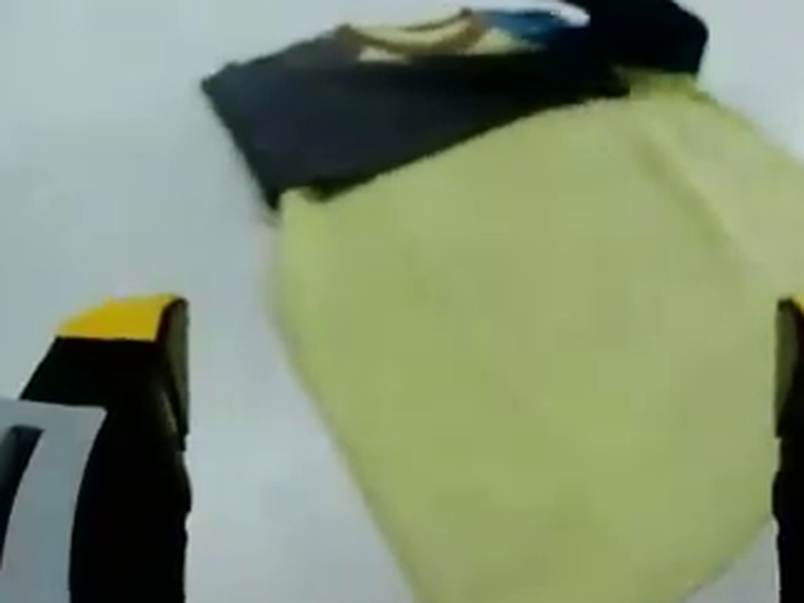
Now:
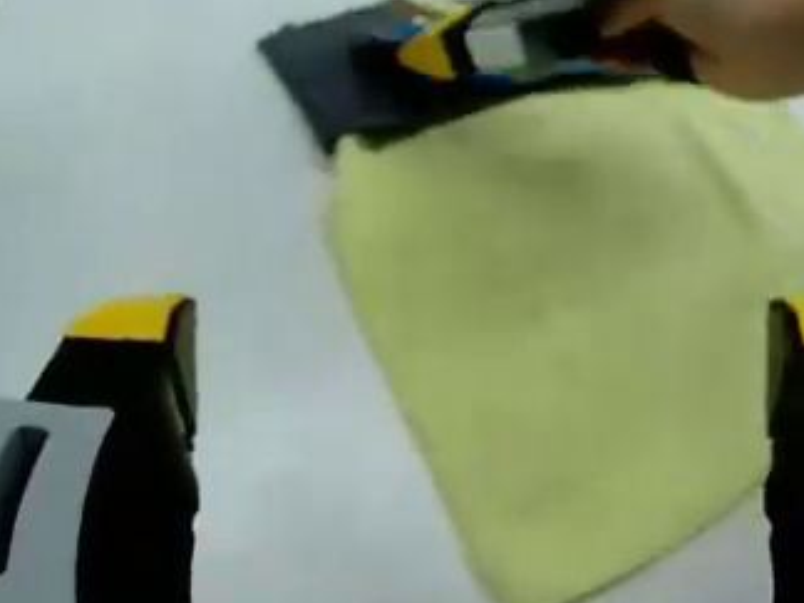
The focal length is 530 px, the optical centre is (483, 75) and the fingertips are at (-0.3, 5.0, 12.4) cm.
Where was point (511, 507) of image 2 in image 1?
[481, 584]
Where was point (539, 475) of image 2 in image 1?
[509, 550]
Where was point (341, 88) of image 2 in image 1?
[286, 131]
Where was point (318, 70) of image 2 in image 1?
[262, 112]
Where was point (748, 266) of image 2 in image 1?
[726, 302]
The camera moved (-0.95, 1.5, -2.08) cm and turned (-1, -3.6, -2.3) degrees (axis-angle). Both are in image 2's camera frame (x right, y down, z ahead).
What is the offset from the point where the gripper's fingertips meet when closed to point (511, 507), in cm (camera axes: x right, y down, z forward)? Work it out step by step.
Same point in image 1: (481, 584)
Lens distortion: too large to triangulate
Depth ~ 13.5 cm
Right of the camera ~ 0.9 cm
Down from the camera ~ 14.7 cm
From the fingertips = (right, down, depth) - fingertips = (0.9, 14.7, 13.5) - (-0.3, 5.0, 12.4) = (1.2, 9.7, 1.1) cm
If I closed now, would that point be between the fingertips? no
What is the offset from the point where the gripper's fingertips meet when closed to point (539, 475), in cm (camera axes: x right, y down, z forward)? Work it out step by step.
Same point in image 1: (509, 550)
Lens distortion: too large to triangulate
Depth ~ 14.7 cm
Right of the camera ~ 2.0 cm
Down from the camera ~ 14.1 cm
From the fingertips = (right, down, depth) - fingertips = (2.0, 14.1, 14.7) - (-0.3, 5.0, 12.4) = (2.3, 9.1, 2.3) cm
If I closed now, would that point be between the fingertips? no
